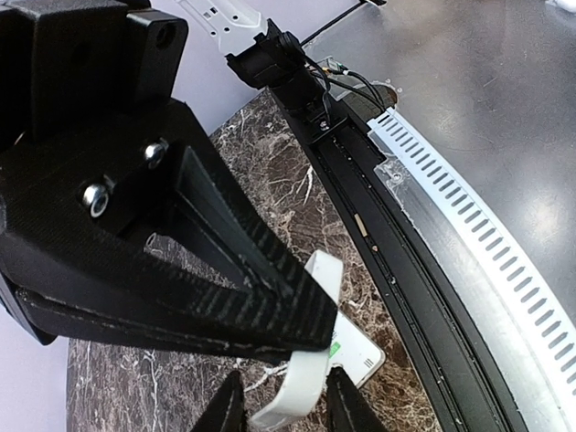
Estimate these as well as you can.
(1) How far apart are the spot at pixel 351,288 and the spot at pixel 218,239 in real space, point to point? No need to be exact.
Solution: 23 cm
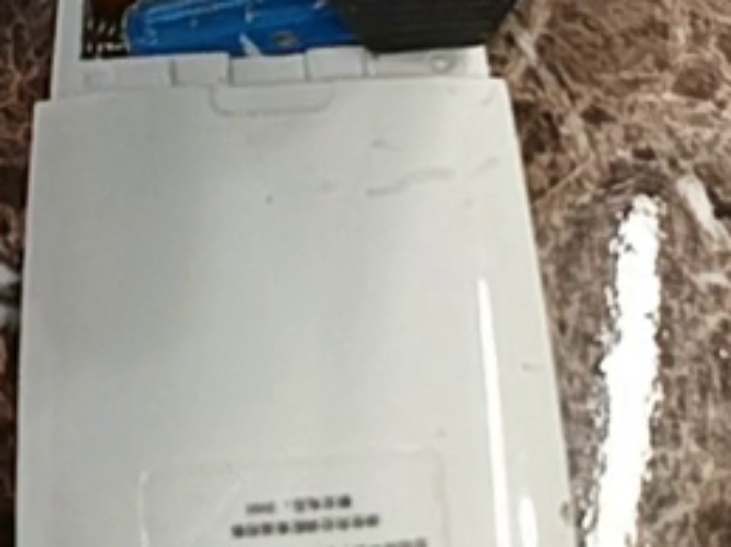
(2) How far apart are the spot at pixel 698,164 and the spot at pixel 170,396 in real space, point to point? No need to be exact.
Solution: 8 cm
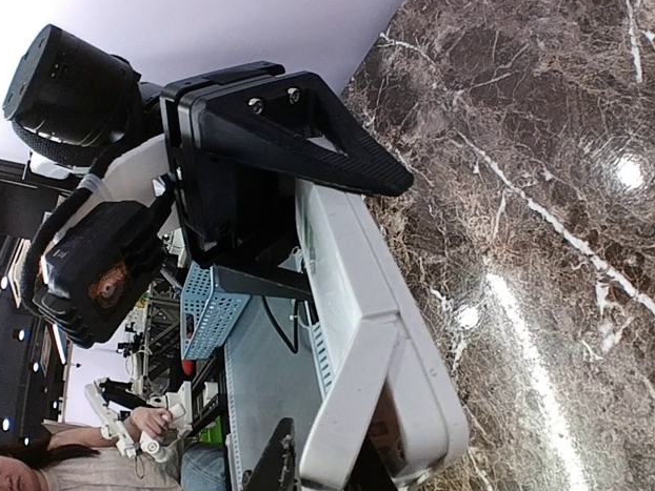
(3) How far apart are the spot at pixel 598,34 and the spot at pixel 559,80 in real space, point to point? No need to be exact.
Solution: 5 cm
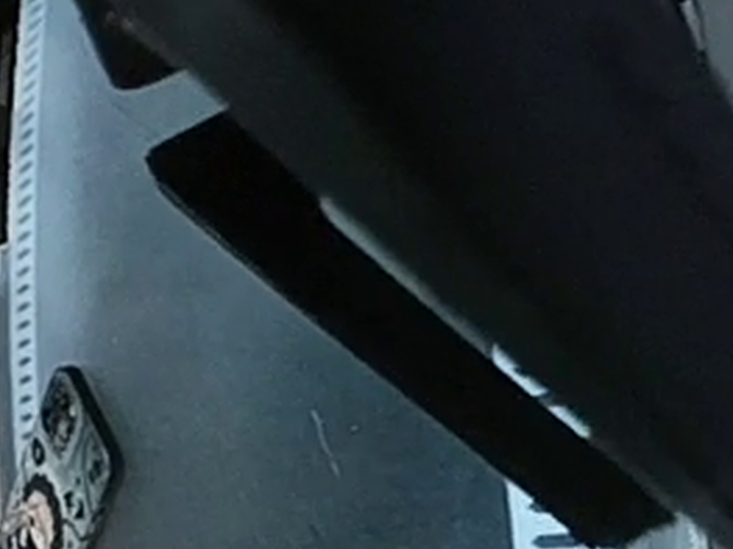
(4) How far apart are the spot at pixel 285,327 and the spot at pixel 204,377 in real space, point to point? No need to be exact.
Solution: 6 cm
